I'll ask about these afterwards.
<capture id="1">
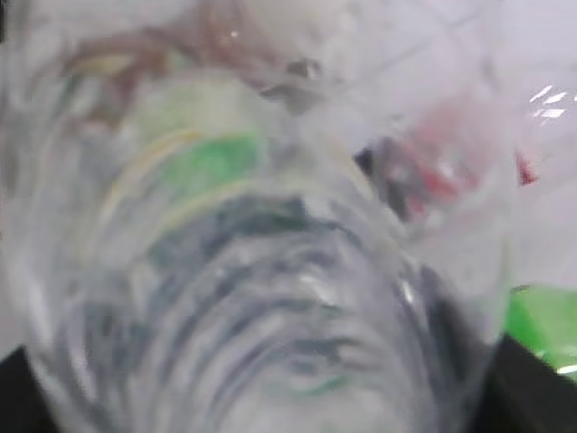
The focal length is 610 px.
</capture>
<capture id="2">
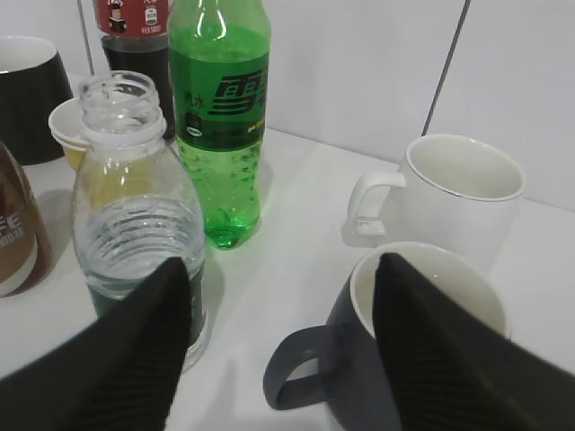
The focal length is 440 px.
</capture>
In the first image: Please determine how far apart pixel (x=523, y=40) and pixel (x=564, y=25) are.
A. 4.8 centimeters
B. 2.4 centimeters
B
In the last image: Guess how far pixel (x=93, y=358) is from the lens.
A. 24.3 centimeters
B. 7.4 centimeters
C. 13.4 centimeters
B
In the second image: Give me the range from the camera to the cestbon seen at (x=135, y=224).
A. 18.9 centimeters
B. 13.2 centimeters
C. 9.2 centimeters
A
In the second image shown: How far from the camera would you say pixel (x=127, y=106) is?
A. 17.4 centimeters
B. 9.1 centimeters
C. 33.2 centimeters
A
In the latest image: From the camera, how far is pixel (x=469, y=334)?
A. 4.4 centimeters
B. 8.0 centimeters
B
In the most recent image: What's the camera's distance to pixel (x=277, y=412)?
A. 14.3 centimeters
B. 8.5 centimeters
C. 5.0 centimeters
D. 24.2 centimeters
D
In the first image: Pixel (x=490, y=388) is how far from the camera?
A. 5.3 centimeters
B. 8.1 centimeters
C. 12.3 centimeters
B
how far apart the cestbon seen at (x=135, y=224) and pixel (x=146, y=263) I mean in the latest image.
1.8 centimeters
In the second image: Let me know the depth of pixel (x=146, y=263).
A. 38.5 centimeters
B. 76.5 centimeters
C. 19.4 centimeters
C
